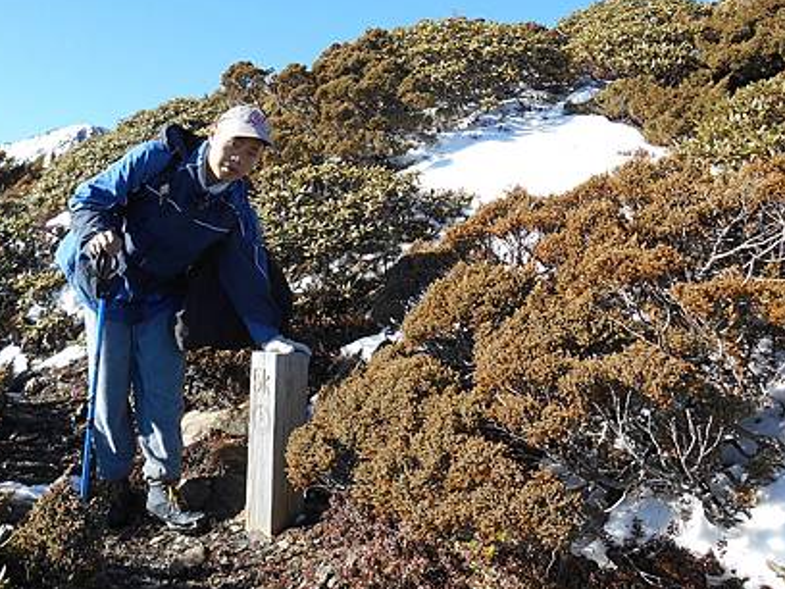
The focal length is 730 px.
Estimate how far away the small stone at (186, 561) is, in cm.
366.5
